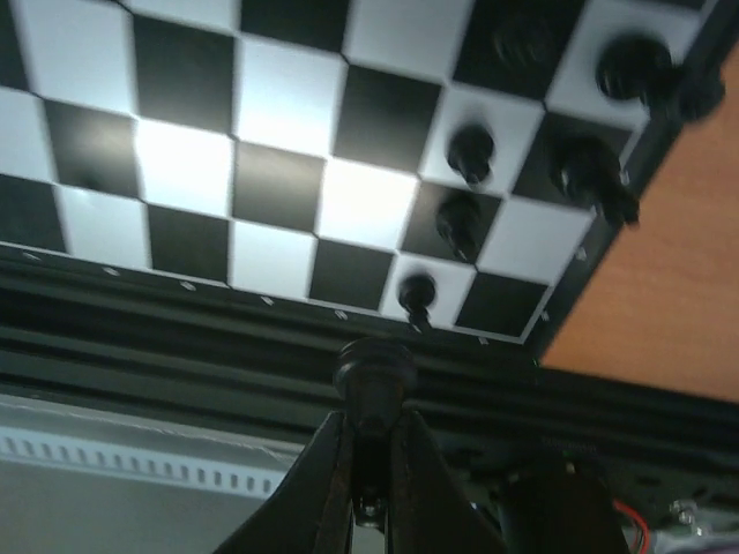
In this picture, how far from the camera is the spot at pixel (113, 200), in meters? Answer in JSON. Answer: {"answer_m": 0.17}
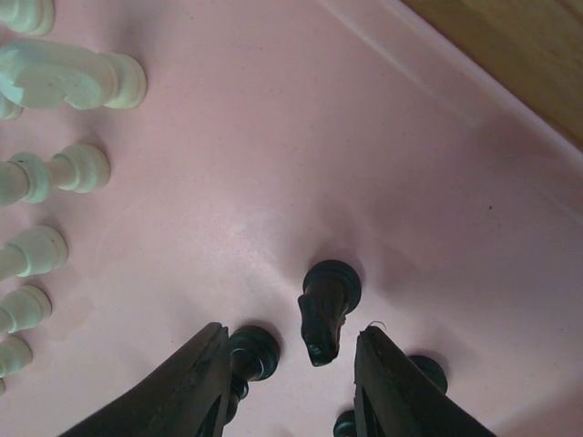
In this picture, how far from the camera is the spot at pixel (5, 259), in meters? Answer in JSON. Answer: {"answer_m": 0.12}
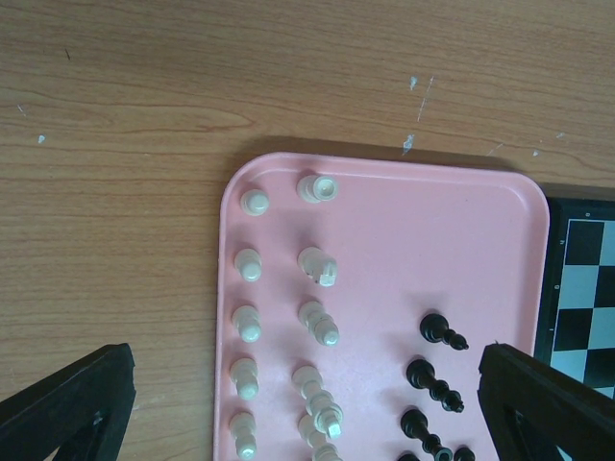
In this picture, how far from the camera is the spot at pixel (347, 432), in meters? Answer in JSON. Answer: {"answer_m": 0.25}
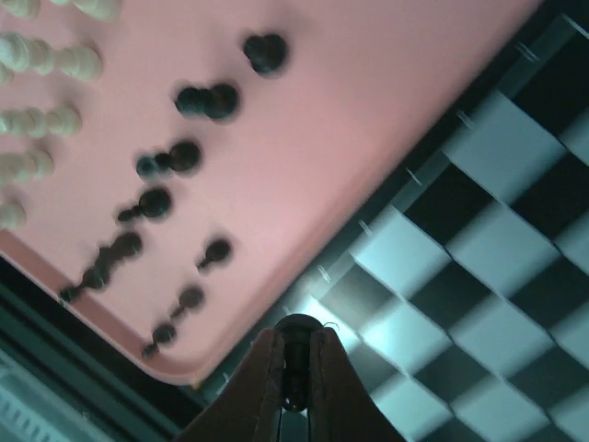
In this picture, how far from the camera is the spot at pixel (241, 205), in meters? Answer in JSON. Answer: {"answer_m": 0.20}
